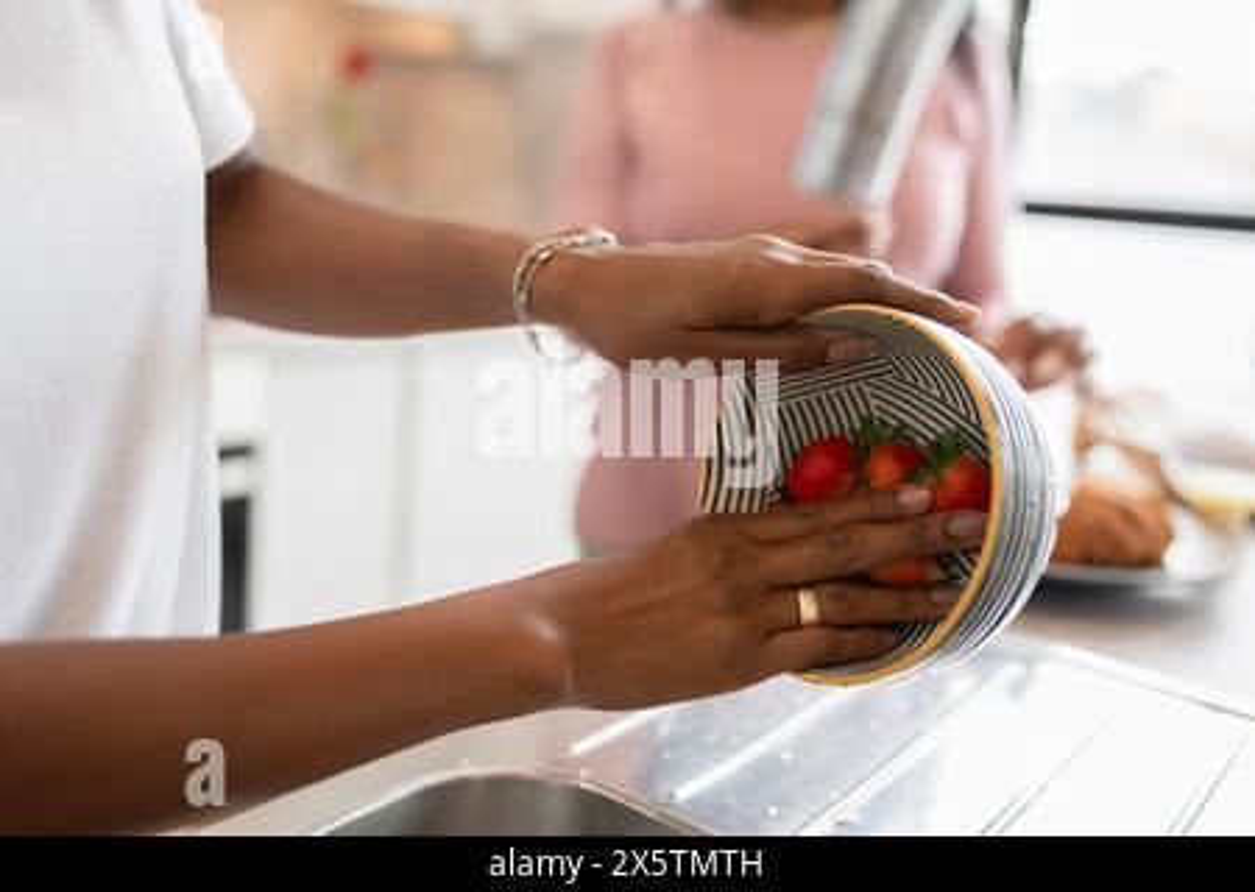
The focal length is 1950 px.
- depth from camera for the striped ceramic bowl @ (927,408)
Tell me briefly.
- Roughly 918 mm from the viewpoint.
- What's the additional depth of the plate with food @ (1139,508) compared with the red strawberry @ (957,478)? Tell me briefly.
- About 469 mm.
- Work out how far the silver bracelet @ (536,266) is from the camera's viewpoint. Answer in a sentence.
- The camera is 994 mm from the silver bracelet @ (536,266).
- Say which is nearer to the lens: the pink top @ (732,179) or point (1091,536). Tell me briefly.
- Point (1091,536), I think.
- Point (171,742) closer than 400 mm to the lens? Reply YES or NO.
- NO.
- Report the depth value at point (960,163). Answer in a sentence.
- Its depth is about 1593 mm.
